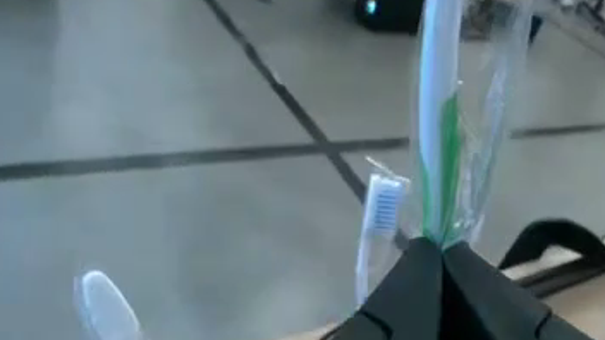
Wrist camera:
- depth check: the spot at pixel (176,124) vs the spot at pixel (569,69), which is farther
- The spot at pixel (569,69).
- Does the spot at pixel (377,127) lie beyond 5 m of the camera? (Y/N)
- N.
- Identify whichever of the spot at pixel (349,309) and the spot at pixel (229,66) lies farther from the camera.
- The spot at pixel (229,66).
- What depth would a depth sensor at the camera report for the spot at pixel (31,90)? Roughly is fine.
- 2.0 m.
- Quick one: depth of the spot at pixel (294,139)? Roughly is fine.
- 2.2 m.
